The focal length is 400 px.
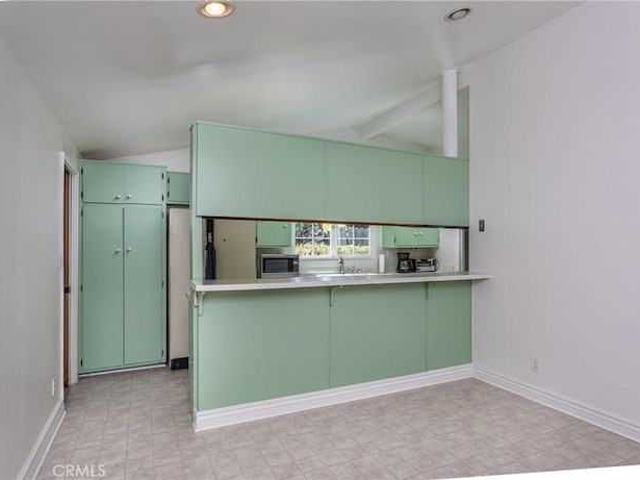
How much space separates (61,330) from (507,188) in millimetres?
3932

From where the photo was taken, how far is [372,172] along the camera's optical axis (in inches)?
137

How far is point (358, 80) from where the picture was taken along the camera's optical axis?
3.66 m

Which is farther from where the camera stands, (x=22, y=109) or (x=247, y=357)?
(x=247, y=357)

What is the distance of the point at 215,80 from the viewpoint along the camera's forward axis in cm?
292

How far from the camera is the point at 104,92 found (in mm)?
2649

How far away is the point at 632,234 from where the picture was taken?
262 cm

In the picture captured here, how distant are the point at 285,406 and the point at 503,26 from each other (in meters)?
3.44

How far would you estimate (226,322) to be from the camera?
285 cm

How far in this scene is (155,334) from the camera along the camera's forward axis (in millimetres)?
4163

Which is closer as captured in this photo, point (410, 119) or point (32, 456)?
point (32, 456)

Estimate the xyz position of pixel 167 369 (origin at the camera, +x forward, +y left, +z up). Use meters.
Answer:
(4.14, 1.60, -1.35)

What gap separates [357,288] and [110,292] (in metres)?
2.51

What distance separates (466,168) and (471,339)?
1716 mm

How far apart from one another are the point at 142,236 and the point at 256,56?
2380 mm

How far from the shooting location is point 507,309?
3.57 m

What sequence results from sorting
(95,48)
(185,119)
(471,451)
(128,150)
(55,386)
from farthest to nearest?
(128,150)
(185,119)
(55,386)
(471,451)
(95,48)

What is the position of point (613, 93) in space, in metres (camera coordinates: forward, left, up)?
(2.73, -2.03, 1.01)

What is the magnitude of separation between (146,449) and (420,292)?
98.0 inches

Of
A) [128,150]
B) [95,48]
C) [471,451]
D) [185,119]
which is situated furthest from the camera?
[128,150]

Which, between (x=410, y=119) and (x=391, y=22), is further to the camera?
(x=410, y=119)

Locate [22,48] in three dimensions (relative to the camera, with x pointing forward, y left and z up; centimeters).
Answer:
(192, 144, 93)

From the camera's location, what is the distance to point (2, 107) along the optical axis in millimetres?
1829
